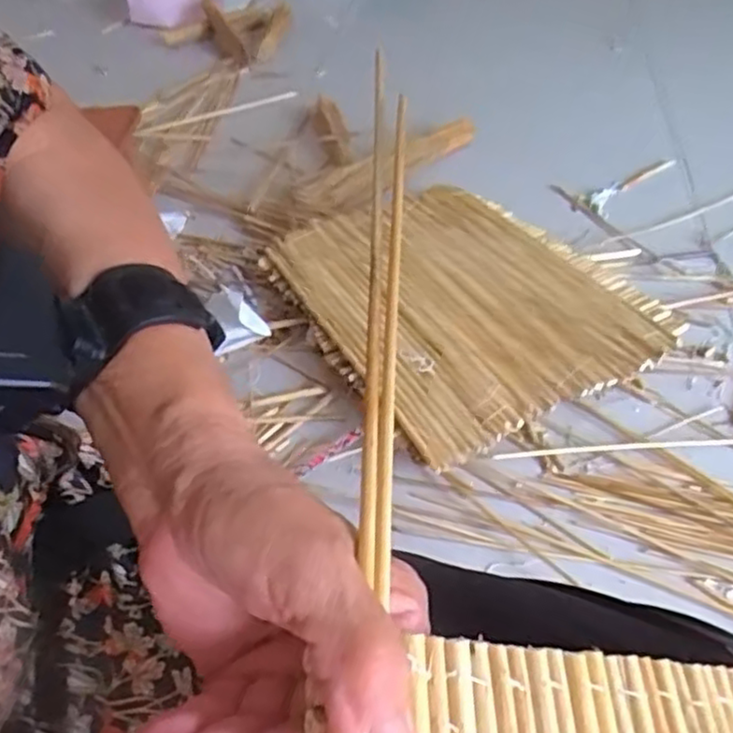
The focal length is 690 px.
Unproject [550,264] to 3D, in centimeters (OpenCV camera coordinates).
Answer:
(26.6, -14.8, 100.3)

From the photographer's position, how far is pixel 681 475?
800 mm

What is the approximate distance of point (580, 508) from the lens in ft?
2.574

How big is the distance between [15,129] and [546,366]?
69.2 centimetres

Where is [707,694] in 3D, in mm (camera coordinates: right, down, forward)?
(119, 114, 242)

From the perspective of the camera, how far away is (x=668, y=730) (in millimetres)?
229

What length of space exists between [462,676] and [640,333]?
0.768m

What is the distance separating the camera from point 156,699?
0.287 m

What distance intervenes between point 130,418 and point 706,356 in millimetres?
854

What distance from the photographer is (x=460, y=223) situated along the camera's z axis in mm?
1075

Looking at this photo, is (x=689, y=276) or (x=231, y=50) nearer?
(x=689, y=276)

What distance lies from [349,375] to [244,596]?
0.676 m

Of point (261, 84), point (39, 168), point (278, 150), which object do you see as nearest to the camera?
point (39, 168)

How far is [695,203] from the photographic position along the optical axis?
1092 millimetres

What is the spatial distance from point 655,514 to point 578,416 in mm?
151

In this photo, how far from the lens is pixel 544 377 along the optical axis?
2.798 ft

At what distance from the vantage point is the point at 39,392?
0.240 m

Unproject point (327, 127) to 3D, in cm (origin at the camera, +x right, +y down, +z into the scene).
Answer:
(-7.0, -43.4, 126.0)

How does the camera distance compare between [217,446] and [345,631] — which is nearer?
[345,631]

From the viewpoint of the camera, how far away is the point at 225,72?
1.379 m

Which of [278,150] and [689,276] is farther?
[278,150]

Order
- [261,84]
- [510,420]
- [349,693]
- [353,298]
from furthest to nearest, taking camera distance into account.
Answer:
[261,84] > [353,298] > [510,420] > [349,693]

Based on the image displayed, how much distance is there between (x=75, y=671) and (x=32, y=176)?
0.202 m
